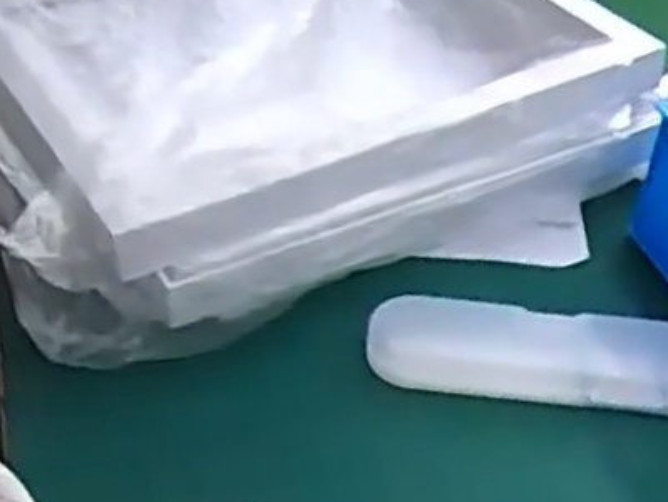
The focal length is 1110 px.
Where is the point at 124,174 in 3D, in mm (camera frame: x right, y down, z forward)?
(-97, -35, 524)

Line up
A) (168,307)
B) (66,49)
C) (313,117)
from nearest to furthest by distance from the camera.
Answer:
(168,307) < (313,117) < (66,49)

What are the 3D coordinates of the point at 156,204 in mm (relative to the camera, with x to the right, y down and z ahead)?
(-80, -21, 507)

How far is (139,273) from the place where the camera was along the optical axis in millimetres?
508

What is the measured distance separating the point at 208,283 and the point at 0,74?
0.654 ft

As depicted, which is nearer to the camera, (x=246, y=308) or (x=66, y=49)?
(x=246, y=308)

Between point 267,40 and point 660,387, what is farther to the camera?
point 267,40

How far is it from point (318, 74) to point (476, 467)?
0.802 ft

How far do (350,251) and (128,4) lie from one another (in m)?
0.245

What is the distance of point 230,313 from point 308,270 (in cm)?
4.3

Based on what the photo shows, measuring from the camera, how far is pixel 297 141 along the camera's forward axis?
541 mm

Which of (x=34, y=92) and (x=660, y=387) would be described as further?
(x=34, y=92)

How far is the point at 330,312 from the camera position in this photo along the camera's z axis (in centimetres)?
53.8

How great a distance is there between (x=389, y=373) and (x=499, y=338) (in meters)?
0.056

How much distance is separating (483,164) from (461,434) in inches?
5.35

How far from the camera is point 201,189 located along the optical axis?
1.679ft

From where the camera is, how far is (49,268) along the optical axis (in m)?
0.489

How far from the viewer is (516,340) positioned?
1.745ft

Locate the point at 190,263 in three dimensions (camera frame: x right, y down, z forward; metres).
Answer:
(-0.066, 0.006, 0.512)

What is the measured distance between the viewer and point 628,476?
532mm

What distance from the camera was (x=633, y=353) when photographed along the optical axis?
525 millimetres

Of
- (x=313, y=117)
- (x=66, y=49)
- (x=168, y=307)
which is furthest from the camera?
(x=66, y=49)

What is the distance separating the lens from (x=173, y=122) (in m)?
0.569
